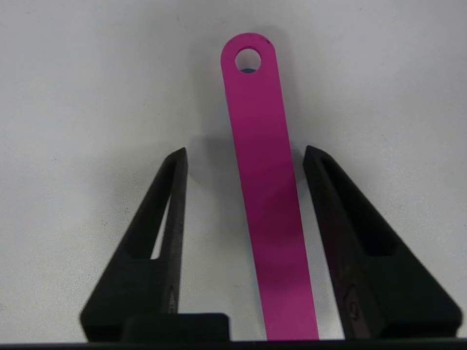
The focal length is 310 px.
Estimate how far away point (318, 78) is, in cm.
11.9
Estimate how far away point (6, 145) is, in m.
0.130
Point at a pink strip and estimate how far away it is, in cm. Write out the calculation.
Pixel: (253, 89)
Edge pixels: (243, 192), (295, 183)
Span in the image = √((295 − 243)² + (192 − 183)²) = 53 px
Actual span ≈ 1.8 cm
Depth = focal length × actual span / span in the image = 310 × 1.8 / 53 = 10.5 cm
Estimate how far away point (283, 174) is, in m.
0.109
